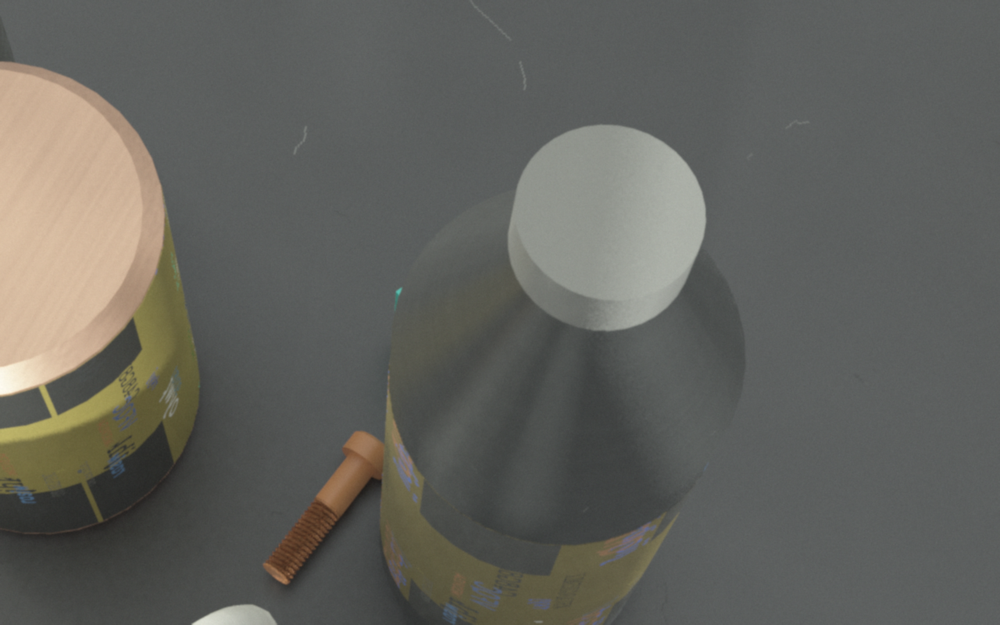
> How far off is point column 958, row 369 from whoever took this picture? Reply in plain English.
In this image, the depth of point column 958, row 369 is roughly 20.1 inches.
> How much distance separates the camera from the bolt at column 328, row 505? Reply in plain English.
The camera is separated from the bolt at column 328, row 505 by 18.6 inches.
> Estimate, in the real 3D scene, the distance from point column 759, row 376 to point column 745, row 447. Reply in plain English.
Point column 745, row 447 lies at a distance from point column 759, row 376 of about 0.8 inches.
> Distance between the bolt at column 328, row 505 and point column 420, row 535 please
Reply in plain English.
A string stretched from the bolt at column 328, row 505 to point column 420, row 535 would measure 3.0 inches.
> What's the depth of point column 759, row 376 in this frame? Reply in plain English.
The distance from the camera to point column 759, row 376 is 19.9 inches.
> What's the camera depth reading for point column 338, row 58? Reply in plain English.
In camera coordinates, point column 338, row 58 has a depth of 20.9 inches.
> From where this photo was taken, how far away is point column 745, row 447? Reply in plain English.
The depth of point column 745, row 447 is 19.6 inches.
